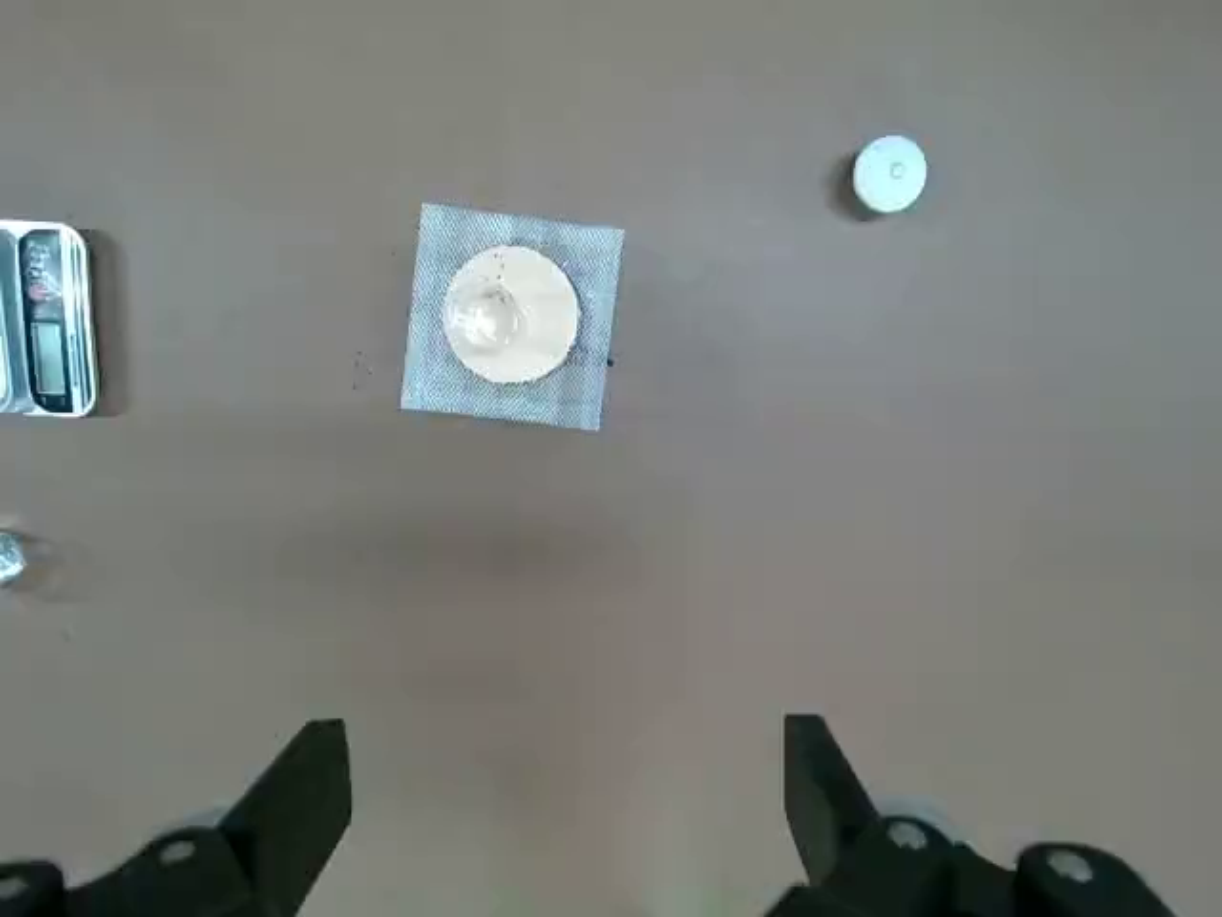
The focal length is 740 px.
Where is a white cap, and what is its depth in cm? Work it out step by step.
Position in the image: (888, 170)
Edge pixels: (890, 136), (890, 213)
Size in the image = 213 - 136 = 77 px
True size: about 5.2 cm
Distance = focal length * true size / size in the image = 740 * 5.2 / 77 = 50.0 cm
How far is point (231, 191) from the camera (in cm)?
57.2
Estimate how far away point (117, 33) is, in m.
0.56
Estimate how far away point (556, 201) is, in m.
0.57
